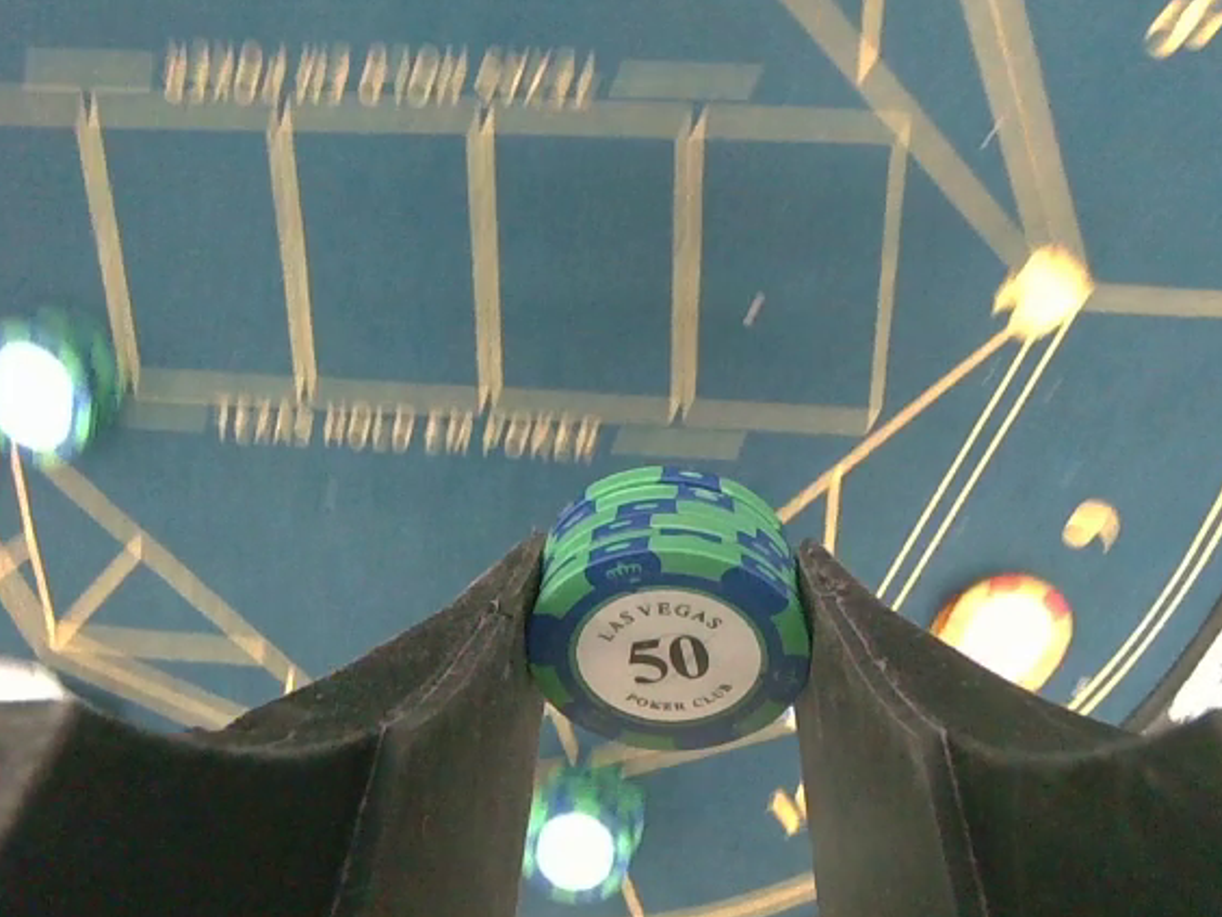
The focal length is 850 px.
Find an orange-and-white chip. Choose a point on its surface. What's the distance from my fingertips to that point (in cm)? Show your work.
Where the fingertips would meet: pixel (670, 559), depth ≈ 14.9 cm
Orange-and-white chip: pixel (1012, 623), depth ≈ 27.3 cm
Ahead = object depth - fingertip depth = 27.3 - 14.9 = 12.4 cm
Right of the fingertips ≈ 10.9 cm
Down from the fingertips ≈ 3.7 cm
Straight-line distance = sqrt(ahead^2 + right^2 + down^2) = sqrt(12.4^2 + 10.9^2 + 3.7^2) = 16.9 cm
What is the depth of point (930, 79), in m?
0.237
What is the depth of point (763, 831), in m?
0.324
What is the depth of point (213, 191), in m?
0.265
